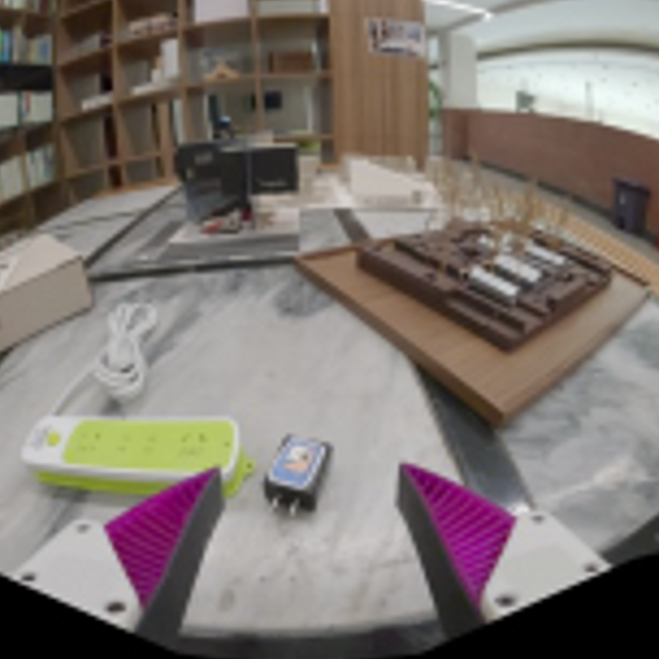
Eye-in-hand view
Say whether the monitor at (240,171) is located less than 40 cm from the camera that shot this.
nope
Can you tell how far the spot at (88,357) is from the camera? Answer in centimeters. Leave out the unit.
40.3
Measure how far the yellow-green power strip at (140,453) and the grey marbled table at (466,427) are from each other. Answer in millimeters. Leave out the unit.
272
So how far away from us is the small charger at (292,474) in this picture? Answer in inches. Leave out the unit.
9.7
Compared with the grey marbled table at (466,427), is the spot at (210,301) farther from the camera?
yep
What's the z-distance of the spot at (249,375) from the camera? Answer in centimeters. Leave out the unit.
38.3
